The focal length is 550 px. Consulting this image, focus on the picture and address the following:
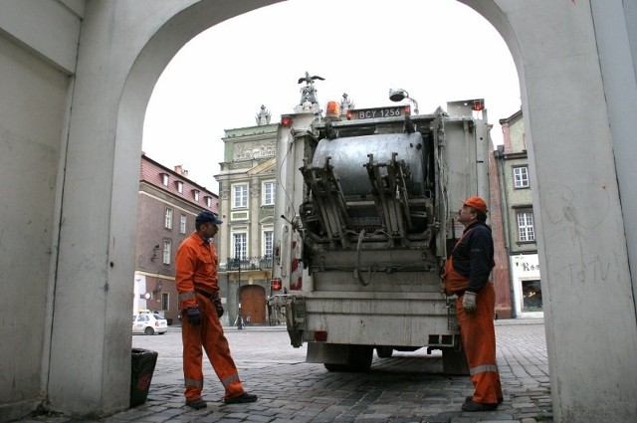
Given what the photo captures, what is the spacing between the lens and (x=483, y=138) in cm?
620

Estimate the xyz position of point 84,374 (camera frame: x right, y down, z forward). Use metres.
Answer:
(-1.96, 1.36, 4.61)

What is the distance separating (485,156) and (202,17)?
334cm

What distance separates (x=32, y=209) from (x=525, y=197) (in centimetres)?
3084

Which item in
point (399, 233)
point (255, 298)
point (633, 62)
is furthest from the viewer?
point (255, 298)

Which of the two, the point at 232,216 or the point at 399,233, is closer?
the point at 399,233

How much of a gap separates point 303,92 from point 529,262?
20933mm

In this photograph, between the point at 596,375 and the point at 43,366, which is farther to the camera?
the point at 43,366

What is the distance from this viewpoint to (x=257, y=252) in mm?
37094

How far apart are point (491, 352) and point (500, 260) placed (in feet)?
92.7

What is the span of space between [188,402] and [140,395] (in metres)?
0.49

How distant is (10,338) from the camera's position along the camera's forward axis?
4.43 meters

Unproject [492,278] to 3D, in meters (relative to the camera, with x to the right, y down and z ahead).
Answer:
(1.90, 0.73, 6.05)

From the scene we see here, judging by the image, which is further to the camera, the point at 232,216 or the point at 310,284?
the point at 232,216

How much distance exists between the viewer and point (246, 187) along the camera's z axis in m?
38.1

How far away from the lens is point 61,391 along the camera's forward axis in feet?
15.3

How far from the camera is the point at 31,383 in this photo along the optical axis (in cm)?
460

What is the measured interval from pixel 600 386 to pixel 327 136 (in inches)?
152

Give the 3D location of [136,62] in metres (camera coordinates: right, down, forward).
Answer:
(-1.66, -1.37, 5.05)

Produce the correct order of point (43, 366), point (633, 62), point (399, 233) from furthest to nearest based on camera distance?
point (399, 233), point (43, 366), point (633, 62)

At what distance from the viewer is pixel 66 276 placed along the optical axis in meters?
4.83

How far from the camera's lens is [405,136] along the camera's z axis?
5.96 m

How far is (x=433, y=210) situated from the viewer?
5.61 metres
